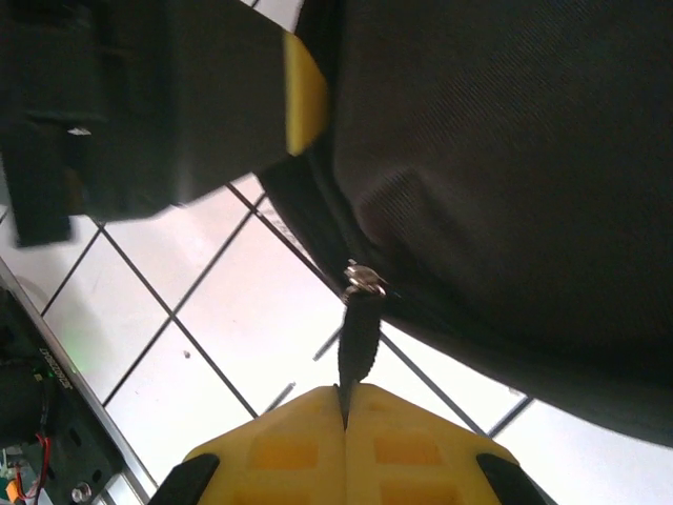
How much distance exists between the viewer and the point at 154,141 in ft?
0.35

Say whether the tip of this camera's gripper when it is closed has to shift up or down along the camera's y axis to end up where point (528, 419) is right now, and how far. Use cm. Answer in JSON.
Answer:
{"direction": "down", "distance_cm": 5.1}

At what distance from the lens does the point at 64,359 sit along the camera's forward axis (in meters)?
0.34

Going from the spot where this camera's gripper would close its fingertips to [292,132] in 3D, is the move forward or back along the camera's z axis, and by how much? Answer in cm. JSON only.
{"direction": "forward", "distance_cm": 3.4}

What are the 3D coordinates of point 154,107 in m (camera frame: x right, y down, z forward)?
(-0.047, -0.038, 0.106)

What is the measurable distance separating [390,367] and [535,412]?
0.08 metres

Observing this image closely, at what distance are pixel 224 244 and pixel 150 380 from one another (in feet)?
0.39

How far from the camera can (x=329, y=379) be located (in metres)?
0.26

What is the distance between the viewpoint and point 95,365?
325 millimetres

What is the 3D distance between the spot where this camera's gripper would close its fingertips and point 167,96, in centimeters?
8.9

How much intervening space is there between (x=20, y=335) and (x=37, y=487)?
0.12 metres

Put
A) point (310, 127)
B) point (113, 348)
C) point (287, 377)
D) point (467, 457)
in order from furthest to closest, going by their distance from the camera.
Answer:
point (113, 348), point (287, 377), point (310, 127), point (467, 457)

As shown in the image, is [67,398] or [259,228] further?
[67,398]

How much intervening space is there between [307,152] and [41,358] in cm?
32.2

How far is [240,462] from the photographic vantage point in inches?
2.41

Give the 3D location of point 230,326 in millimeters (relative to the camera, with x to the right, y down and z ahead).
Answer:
(-72, 48, 284)

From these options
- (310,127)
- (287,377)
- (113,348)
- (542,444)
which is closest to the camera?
(310,127)

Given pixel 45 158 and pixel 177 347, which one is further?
pixel 177 347

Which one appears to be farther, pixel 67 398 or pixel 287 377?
pixel 67 398

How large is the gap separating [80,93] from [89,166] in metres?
0.03

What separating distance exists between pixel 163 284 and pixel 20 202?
0.809 feet

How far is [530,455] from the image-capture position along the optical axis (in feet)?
0.71

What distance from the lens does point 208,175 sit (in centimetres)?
11.3

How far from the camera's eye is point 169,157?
11.1cm

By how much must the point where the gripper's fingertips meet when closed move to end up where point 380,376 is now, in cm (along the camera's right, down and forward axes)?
(2.4, 3.6, 15.3)

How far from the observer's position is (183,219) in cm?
30.2

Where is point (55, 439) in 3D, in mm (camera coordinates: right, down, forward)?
(-224, 145, 327)
